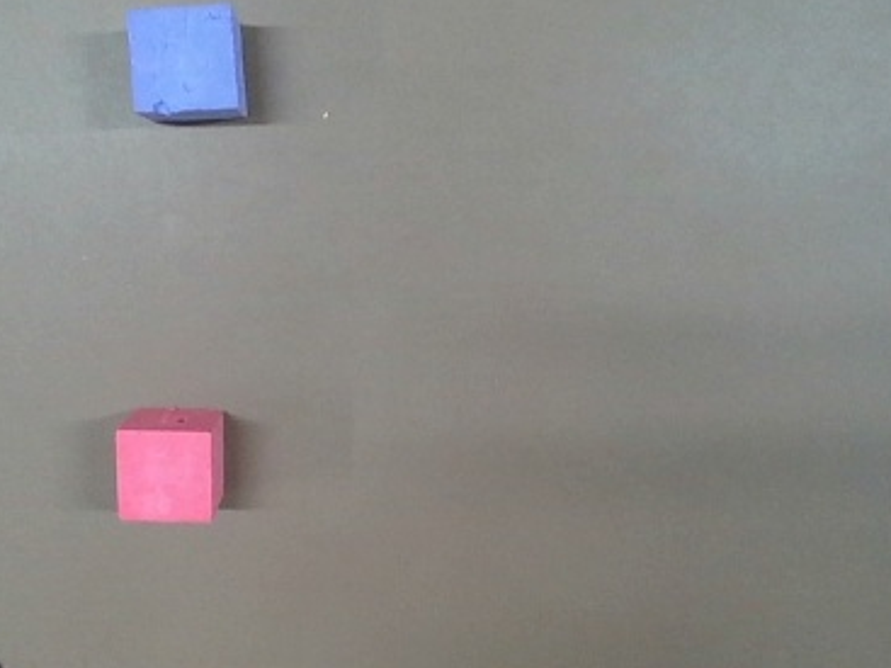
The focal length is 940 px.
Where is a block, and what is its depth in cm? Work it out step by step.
Pixel: (185, 49)
Endpoints: (183, 8), (191, 122)
Span in pixels = sqrt((191 - 183)**2 + (122 - 8)**2) = 114 px
Actual span ~ 6.4 cm
Distance = focal length * actual span / span in pixels = 940 * 6.4 / 114 = 52.8 cm
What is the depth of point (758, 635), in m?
0.668
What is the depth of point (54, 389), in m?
0.636
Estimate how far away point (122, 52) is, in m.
0.599
